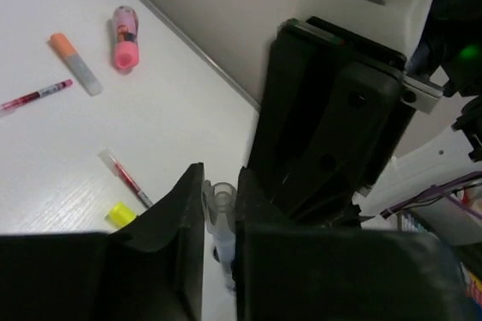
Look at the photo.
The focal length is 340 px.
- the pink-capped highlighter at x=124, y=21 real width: 1.4 in
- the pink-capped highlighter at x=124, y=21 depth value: 24.7 in
